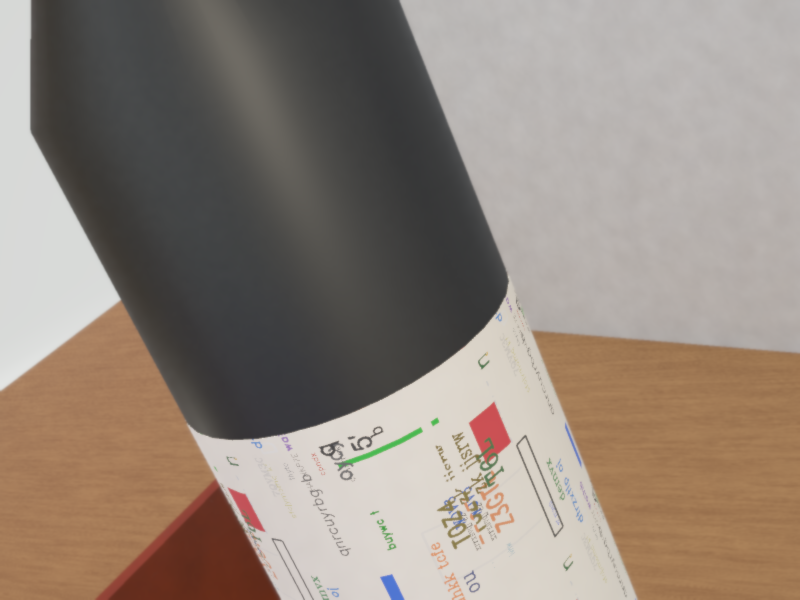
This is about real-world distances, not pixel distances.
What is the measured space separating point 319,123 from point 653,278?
126.66 inches

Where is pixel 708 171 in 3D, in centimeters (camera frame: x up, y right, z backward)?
(33.4, 80.3, -300.9)

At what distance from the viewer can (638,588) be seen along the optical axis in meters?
2.531

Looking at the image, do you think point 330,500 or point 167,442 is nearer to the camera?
point 330,500

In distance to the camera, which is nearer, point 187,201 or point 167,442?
point 187,201

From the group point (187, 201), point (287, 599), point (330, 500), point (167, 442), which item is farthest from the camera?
point (167, 442)

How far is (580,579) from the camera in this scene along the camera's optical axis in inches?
11.24

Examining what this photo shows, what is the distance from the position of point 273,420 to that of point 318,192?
0.053m

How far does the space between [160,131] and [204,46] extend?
0.019 metres

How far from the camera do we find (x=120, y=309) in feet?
19.800

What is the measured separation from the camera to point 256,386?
24.9 cm

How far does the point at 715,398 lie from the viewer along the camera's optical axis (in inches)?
121.41

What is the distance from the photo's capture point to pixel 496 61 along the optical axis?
333.5 cm

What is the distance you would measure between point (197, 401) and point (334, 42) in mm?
87

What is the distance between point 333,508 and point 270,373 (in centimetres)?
3.6

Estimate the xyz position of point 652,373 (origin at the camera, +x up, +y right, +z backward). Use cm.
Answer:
(-21.2, 72.7, -332.8)

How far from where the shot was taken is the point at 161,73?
22.3 centimetres

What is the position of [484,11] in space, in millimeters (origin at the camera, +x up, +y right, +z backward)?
(814, 238, -3263)

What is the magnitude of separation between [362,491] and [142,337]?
0.063m

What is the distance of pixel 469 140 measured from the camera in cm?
360.0

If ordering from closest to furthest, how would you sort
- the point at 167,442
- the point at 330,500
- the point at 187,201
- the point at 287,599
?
the point at 187,201 < the point at 330,500 < the point at 287,599 < the point at 167,442

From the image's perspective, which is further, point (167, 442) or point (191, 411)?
point (167, 442)

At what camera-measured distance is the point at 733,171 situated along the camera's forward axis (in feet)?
9.687
